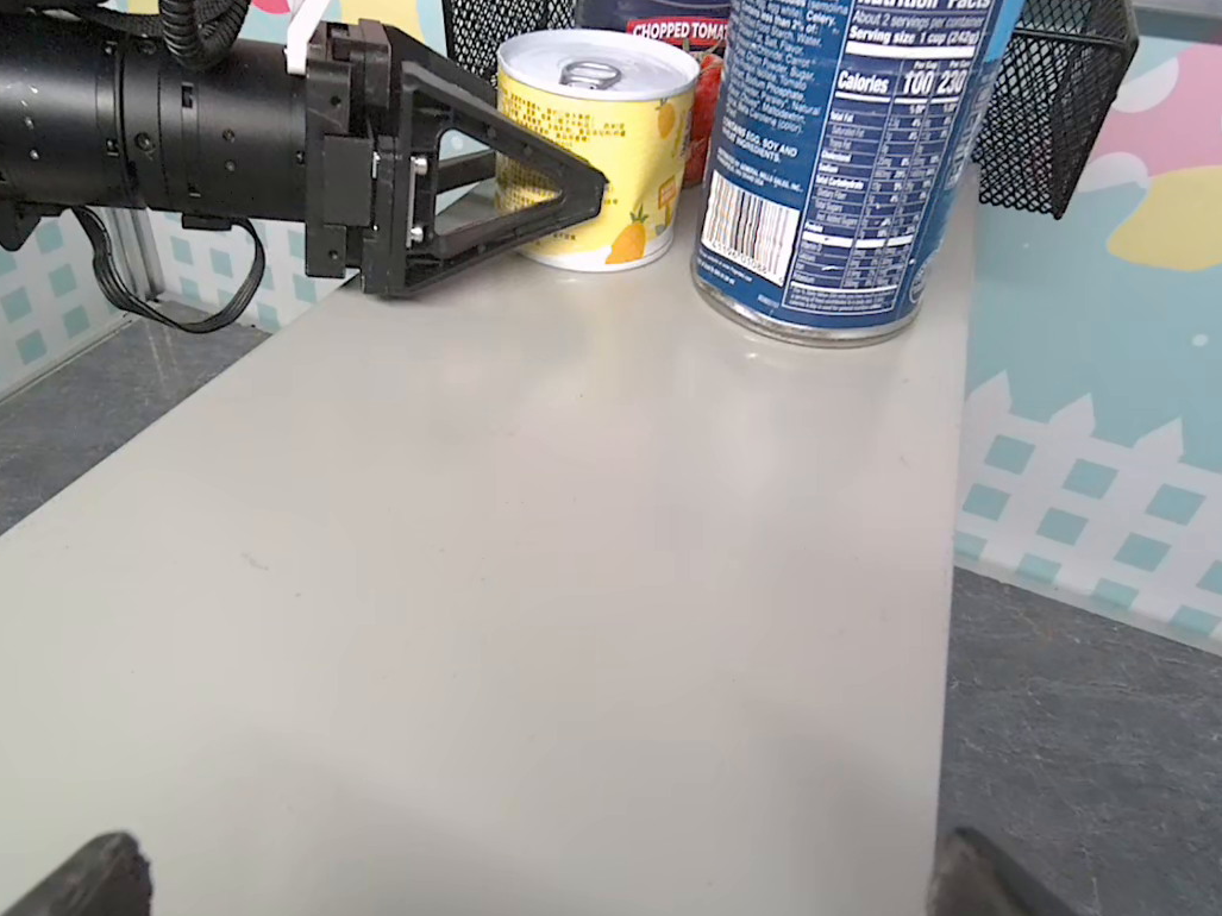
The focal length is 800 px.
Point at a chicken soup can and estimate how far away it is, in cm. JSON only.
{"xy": [879, 0], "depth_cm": 21.1}
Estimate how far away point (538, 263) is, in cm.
30.9
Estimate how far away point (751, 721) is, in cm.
16.3
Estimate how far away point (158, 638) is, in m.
0.171
